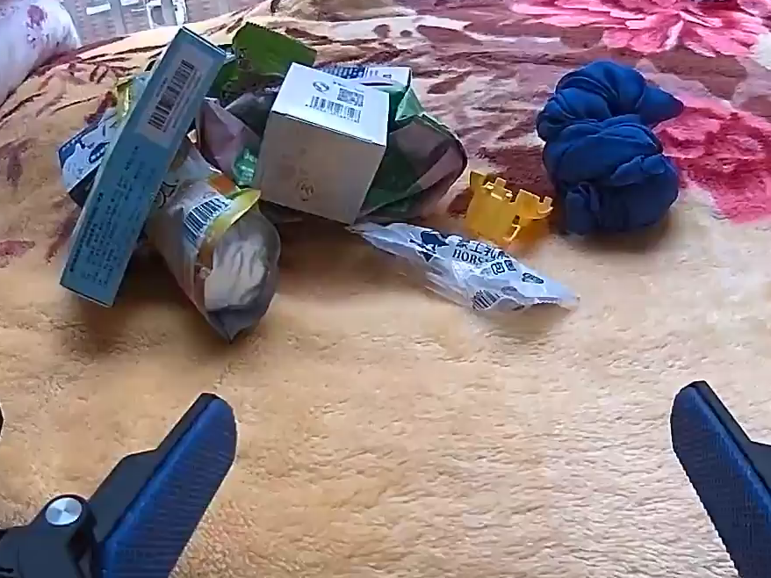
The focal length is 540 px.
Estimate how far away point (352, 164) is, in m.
0.277
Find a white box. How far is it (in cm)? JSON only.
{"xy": [324, 138], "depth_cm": 26.5}
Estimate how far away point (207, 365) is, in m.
0.218
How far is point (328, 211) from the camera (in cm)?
29.7
